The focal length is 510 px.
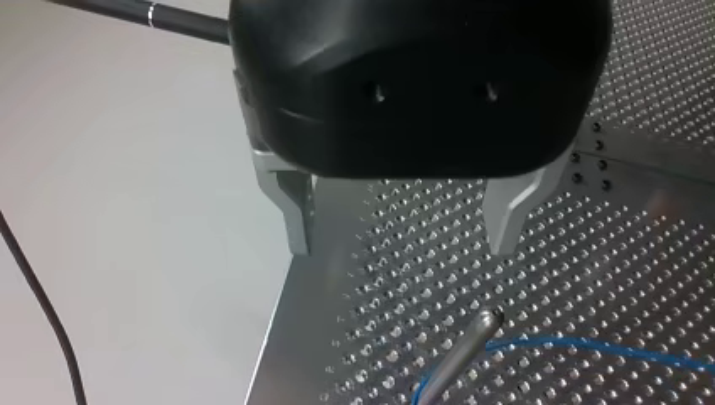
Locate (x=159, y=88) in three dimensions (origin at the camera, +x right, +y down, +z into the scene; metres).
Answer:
(-0.216, -0.138, 0.545)

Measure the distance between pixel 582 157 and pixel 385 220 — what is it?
0.799 feet

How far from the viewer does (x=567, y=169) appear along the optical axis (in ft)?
1.753

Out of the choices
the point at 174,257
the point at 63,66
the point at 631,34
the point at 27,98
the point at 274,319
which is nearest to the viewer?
the point at 274,319

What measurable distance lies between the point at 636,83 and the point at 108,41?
2.099 ft

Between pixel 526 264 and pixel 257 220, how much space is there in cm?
24.0

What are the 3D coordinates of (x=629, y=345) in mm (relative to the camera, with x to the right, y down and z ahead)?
(217, 103, 419)

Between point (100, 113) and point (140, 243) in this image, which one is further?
point (100, 113)

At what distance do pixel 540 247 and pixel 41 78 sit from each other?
1.706 ft

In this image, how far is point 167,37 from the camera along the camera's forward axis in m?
0.602

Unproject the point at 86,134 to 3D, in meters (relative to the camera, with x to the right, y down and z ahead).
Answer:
(-0.261, -0.080, 0.486)

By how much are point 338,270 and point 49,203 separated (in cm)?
24.6

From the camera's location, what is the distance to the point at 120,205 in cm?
43.8

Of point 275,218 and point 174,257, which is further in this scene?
point 275,218

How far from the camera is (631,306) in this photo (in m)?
0.443

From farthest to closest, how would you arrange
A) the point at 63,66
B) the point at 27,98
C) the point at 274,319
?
the point at 63,66, the point at 27,98, the point at 274,319

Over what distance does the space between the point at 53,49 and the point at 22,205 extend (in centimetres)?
22.5

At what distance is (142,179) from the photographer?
1.509 feet

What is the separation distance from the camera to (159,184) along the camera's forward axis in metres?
0.459

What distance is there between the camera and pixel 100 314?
371 millimetres

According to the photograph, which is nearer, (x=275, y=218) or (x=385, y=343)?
(x=385, y=343)

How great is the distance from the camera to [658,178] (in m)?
0.551

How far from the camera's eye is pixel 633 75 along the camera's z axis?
2.184ft
